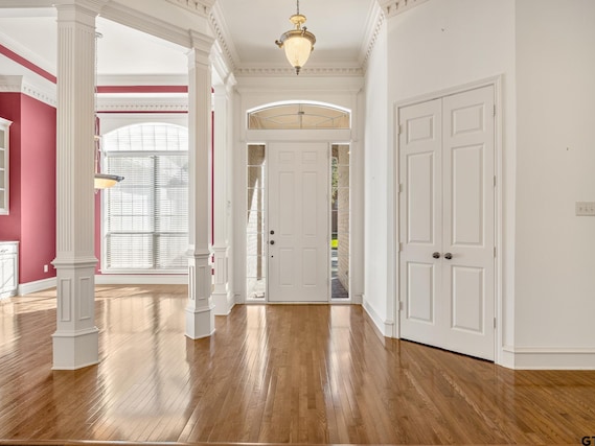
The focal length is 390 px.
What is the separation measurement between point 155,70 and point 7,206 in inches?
130

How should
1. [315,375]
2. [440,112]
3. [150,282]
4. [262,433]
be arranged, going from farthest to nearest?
[150,282]
[440,112]
[315,375]
[262,433]

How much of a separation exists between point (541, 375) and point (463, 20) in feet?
10.8

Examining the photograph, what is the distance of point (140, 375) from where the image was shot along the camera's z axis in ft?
10.6

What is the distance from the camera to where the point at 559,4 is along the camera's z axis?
337 cm

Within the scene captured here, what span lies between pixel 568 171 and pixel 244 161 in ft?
14.1

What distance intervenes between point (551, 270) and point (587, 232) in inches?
17.7

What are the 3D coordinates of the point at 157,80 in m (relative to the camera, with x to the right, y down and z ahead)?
(-2.44, -2.47, 6.81)

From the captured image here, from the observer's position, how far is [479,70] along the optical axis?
364 centimetres

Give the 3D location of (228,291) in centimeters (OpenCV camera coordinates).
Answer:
(-100, 100, 565)

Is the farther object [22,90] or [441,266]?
[22,90]

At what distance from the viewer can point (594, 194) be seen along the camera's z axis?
133 inches

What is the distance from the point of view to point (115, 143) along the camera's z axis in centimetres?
788

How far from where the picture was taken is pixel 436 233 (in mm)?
4002

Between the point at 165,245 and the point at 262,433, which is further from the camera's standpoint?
the point at 165,245

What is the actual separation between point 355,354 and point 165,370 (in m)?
1.73

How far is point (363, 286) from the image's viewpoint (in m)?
6.18

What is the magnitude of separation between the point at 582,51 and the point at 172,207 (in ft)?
22.5

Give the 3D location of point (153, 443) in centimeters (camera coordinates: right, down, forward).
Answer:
(-82, 126, 223)

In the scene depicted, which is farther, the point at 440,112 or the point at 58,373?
the point at 440,112

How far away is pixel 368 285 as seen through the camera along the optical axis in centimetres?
571

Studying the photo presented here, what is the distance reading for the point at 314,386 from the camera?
2.99 meters

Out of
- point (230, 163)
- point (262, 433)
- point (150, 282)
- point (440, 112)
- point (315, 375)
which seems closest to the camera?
point (262, 433)
